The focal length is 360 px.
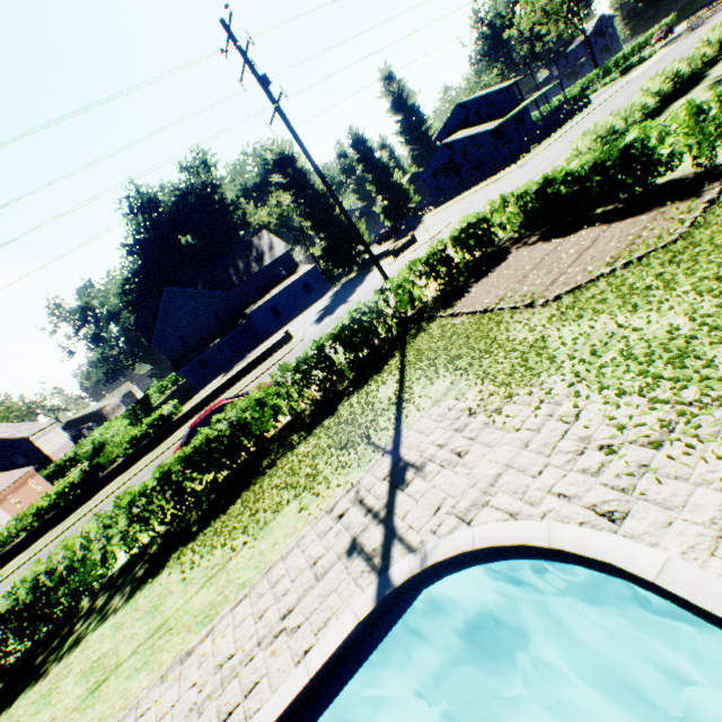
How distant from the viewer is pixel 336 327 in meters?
12.5

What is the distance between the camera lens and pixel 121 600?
30.3 feet

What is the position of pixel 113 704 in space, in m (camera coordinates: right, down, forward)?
(-4.27, 5.92, 6.22)

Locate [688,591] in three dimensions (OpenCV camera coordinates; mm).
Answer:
(2796, 1968, 3080)

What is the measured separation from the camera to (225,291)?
4447cm

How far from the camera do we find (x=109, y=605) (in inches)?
370

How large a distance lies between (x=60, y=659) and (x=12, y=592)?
7.08 feet

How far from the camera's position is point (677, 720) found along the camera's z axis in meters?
4.48

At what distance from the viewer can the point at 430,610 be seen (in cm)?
509

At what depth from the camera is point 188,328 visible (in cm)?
4341

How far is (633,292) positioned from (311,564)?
7.87m

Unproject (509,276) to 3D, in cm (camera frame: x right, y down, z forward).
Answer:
(490, -278, 1193)

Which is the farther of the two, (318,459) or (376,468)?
(318,459)

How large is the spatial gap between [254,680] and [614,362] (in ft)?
23.2

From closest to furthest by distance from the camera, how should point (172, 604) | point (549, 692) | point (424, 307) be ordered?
point (549, 692) < point (172, 604) < point (424, 307)

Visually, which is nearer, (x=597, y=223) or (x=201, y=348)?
(x=597, y=223)

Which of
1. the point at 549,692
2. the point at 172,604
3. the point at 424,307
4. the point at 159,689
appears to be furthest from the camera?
the point at 424,307

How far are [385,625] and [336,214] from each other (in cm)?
4100

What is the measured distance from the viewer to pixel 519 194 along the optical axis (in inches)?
528

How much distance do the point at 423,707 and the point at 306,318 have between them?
105 feet

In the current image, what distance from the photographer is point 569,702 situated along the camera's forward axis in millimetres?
5211

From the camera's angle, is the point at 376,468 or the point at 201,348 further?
the point at 201,348

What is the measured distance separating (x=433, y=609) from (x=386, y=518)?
4.65 feet
